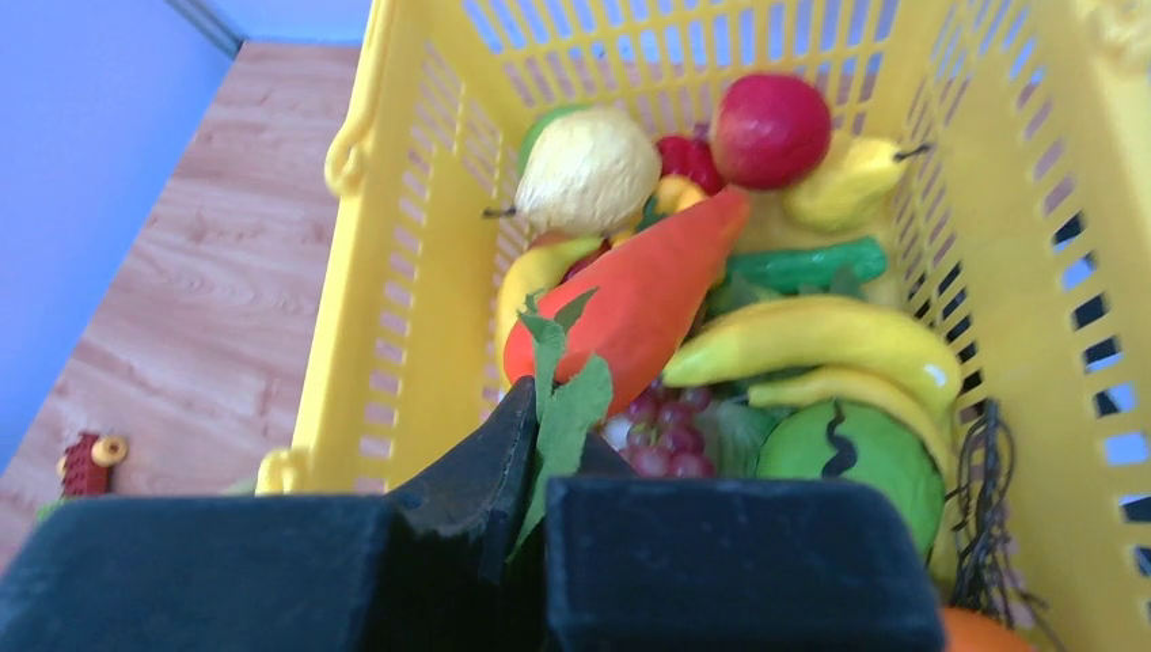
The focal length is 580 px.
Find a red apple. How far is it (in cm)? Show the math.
Position in the image: (770, 125)
Edges: (713, 132), (831, 132)
Apparent size = 831 - 713 = 118 px
Physical size: about 6.9 cm
Distance from the camera = focal length * physical size / apparent size = 580 * 6.9 / 118 = 33.9 cm
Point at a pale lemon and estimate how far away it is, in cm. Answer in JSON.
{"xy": [587, 169], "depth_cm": 31.3}
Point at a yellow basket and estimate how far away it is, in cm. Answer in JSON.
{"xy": [409, 204], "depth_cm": 31.6}
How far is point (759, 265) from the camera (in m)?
0.408
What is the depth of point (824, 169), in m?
0.377
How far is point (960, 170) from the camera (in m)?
0.300
